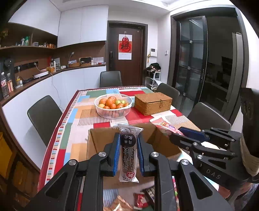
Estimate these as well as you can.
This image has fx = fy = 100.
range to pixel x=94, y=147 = 0.30m.
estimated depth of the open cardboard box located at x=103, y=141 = 0.32m.
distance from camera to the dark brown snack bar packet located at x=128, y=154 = 0.11m.
